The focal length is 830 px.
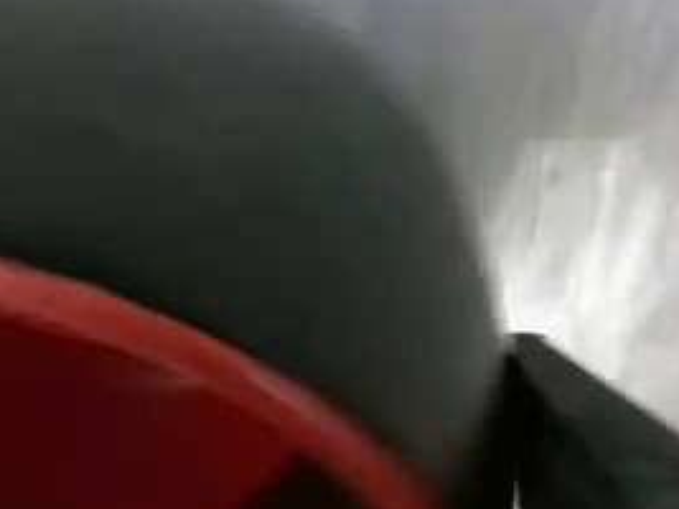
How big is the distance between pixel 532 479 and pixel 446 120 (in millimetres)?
85

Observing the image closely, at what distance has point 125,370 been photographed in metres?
0.144

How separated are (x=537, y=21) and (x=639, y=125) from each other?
27 millimetres

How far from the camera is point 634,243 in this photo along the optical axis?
158 mm

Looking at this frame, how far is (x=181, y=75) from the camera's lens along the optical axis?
0.267 feet

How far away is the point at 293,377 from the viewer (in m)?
0.063

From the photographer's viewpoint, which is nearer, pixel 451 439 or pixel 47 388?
pixel 451 439

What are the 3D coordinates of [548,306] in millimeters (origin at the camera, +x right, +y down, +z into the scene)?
(44, 11, 169)

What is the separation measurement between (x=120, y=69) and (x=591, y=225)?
0.351ft

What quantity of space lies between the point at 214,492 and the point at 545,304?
7.5 cm

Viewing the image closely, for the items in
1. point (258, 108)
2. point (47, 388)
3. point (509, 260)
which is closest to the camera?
point (258, 108)

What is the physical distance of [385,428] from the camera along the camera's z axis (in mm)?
67

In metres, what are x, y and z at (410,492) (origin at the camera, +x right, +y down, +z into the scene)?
(0.006, 0.018, 0.064)

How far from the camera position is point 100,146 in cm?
7.0

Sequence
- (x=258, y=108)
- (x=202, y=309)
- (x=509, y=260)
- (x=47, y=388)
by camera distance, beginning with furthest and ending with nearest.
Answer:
1. (x=509, y=260)
2. (x=47, y=388)
3. (x=258, y=108)
4. (x=202, y=309)

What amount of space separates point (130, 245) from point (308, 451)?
21mm

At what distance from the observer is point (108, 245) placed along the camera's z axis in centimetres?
6.3

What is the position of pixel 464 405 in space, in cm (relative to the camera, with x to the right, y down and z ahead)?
(1.2, 1.5, 8.0)

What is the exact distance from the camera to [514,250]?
165 millimetres

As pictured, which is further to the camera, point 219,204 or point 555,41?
point 555,41

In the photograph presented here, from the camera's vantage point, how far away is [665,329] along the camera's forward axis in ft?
0.540

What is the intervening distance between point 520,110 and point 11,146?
0.105m
